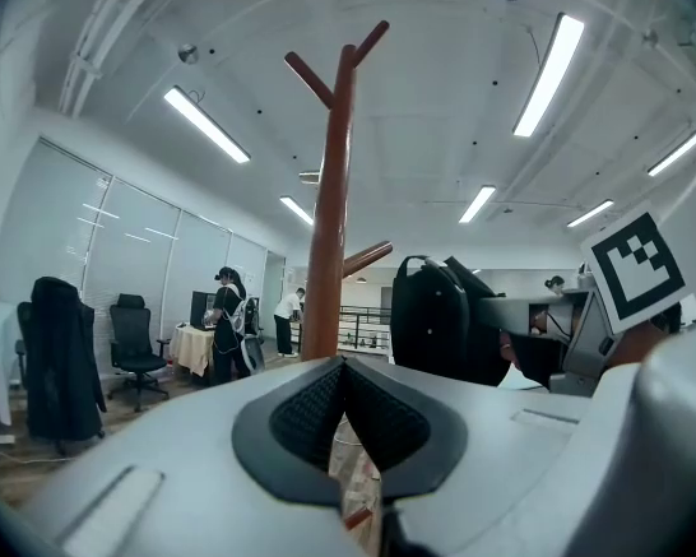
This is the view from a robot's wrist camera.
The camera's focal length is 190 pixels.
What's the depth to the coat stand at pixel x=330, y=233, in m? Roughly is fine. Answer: 0.16 meters from the camera.
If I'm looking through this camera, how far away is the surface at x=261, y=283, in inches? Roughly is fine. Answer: It's about 166 inches away.
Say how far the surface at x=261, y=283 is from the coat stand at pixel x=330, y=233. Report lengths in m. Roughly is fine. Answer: 4.51 meters or so.
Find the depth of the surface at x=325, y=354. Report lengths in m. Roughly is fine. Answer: Looks like 0.15 meters.
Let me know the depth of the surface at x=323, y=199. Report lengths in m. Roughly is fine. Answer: That's 0.17 meters.
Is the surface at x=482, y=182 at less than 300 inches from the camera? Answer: yes
